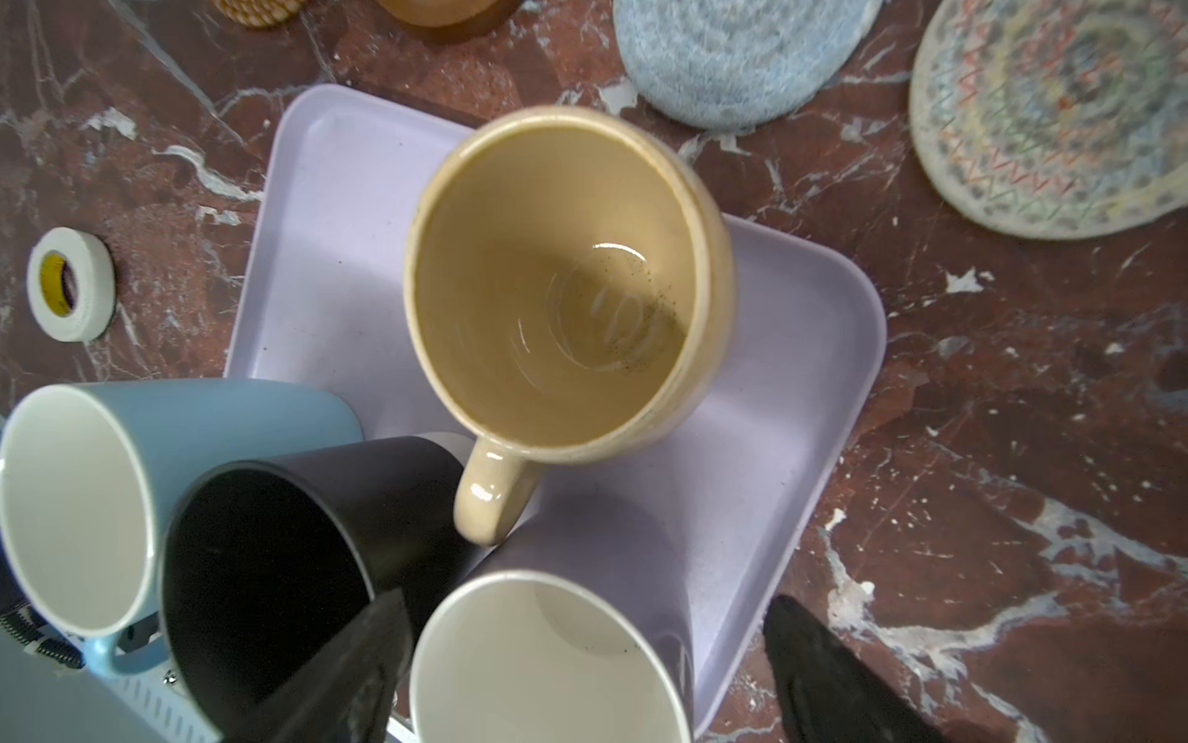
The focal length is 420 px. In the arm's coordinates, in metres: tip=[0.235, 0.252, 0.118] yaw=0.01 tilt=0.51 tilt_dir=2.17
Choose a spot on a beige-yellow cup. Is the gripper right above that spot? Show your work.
Beige-yellow cup: at (571, 264)
Going straight down, the gripper lands at: (641, 478)
Error right in the image ≈ -0.026 m
Error up in the image ≈ 0.089 m
Image right, in the arm's axes = (cos(yaw), sin(yaw)) = (cos(0.01), sin(0.01)) = (1.000, 0.010)
Image up, in the arm's axes = (-sin(yaw), cos(yaw)) = (-0.010, 1.000)
Move = error right × image right + error up × image up = -0.026 × (1.000, 0.010) + 0.089 × (-0.010, 1.000) = (-0.027, 0.089) m
Target = tip + move = (0.235, 0.252) + (-0.027, 0.089) = (0.208, 0.341) m
Distance to move = √((-0.027)² + 0.089²) = 0.093 m
Lined up (within 0.02 m)? 0.093 ≥ 0.02, so no
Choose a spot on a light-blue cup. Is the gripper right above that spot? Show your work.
Light-blue cup: at (80, 555)
Going straight down, the gripper lands at: (641, 478)
Error right in the image ≈ -0.183 m
Error up in the image ≈ -0.011 m
Image right, in the arm's axes = (cos(yaw), sin(yaw)) = (cos(0.01), sin(0.01)) = (1.000, 0.010)
Image up, in the arm's axes = (-sin(yaw), cos(yaw)) = (-0.010, 1.000)
Move = error right × image right + error up × image up = -0.183 × (1.000, 0.010) + (-0.011) × (-0.010, 1.000) = (-0.183, -0.013) m
Target = tip + move = (0.235, 0.252) + (-0.183, -0.013) = (0.052, 0.239) m
Distance to move = √((-0.183)² + (-0.013)²) = 0.183 m
Lined up (within 0.02 m)? 0.183 ≥ 0.02, so no
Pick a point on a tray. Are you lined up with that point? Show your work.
Tray: at (732, 481)
Going straight down, the gripper lands at: (641, 478)
Error right in the image ≈ 0.040 m
Error up in the image ≈ 0.002 m
Image right, in the arm's axes = (cos(yaw), sin(yaw)) = (cos(0.01), sin(0.01)) = (1.000, 0.010)
Image up, in the arm's axes = (-sin(yaw), cos(yaw)) = (-0.010, 1.000)
Move = error right × image right + error up × image up = 0.040 × (1.000, 0.010) + 0.002 × (-0.010, 1.000) = (0.040, 0.002) m
Target = tip + move = (0.235, 0.252) + (0.040, 0.002) = (0.275, 0.254) m
Distance to move = √(0.040² + 0.002²) = 0.040 m
Lined up (within 0.02 m)? 0.040 ≥ 0.02, so no
